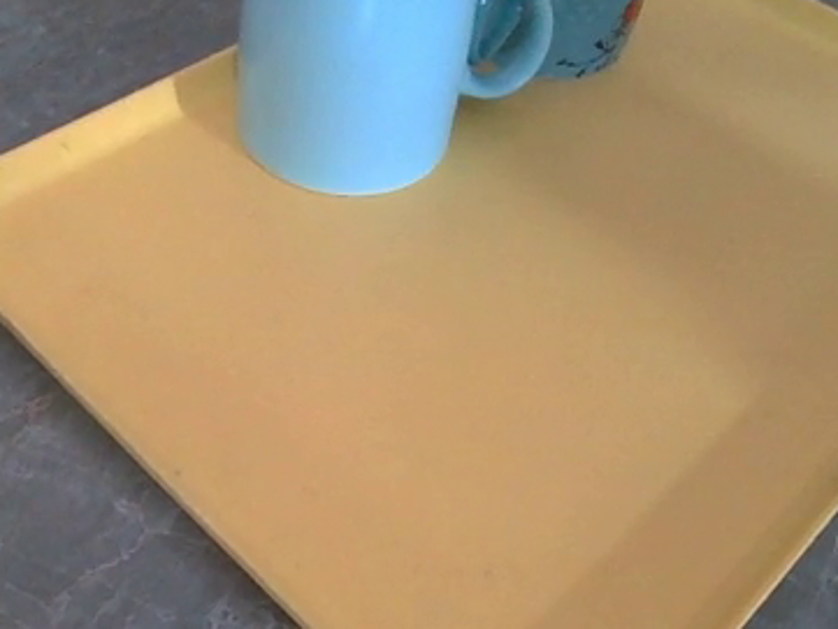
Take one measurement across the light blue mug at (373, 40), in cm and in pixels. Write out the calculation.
Actual size ≈ 11.6 cm
Edges: (240, 40), (551, 40)
Size in pixels = 551 - 240 = 311 px
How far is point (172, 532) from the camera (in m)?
0.253
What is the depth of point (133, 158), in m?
0.335
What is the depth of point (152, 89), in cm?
34.0
